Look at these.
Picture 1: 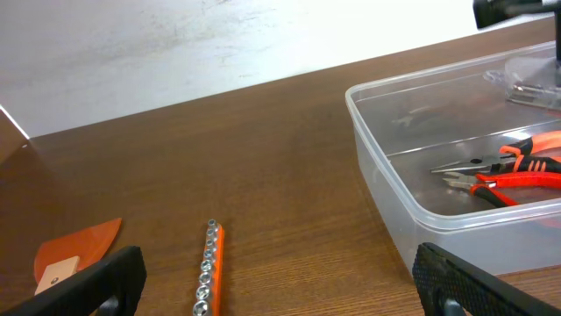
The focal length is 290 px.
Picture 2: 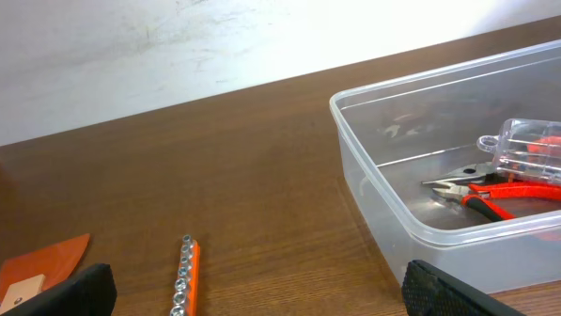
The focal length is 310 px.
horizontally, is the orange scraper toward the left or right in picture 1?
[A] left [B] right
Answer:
A
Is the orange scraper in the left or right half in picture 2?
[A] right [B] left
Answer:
B
